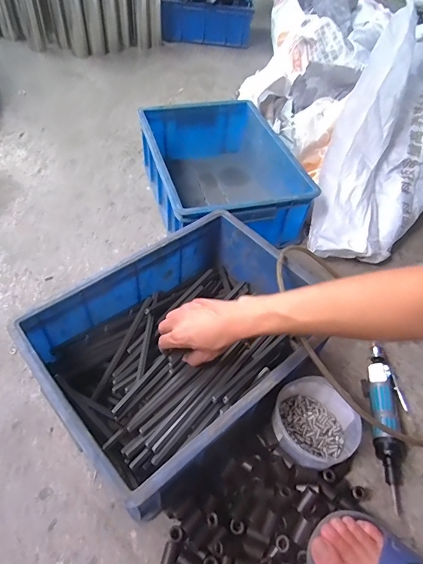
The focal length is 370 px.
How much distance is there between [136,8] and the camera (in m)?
1.461

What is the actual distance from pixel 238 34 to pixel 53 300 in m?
1.560

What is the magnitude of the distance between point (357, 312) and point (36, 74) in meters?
1.428

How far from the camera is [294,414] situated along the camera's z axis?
0.572 meters

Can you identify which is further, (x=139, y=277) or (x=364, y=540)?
(x=139, y=277)

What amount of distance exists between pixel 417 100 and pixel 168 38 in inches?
46.27

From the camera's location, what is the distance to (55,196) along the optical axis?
2.970 feet

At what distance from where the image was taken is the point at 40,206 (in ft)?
2.872

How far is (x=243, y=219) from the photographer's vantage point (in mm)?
710

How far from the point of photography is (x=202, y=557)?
460mm

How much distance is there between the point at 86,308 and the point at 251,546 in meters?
0.393

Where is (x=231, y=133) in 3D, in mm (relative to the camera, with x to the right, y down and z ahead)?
(54, -401, 1011)

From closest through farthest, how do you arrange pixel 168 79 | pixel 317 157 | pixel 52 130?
pixel 317 157
pixel 52 130
pixel 168 79

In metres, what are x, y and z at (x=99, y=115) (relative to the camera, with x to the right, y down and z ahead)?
(-0.359, -0.533, 1.195)

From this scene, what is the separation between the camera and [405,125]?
853mm

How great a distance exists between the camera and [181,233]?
64.0cm

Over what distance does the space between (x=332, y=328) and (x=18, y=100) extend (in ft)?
4.109

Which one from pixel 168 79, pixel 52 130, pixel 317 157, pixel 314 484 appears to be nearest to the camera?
pixel 314 484

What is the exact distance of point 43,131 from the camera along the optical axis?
3.568 feet

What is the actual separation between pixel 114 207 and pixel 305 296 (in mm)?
599

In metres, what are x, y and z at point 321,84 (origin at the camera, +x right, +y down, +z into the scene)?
(0.276, -0.494, 0.933)

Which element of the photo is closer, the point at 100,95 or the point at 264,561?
the point at 264,561
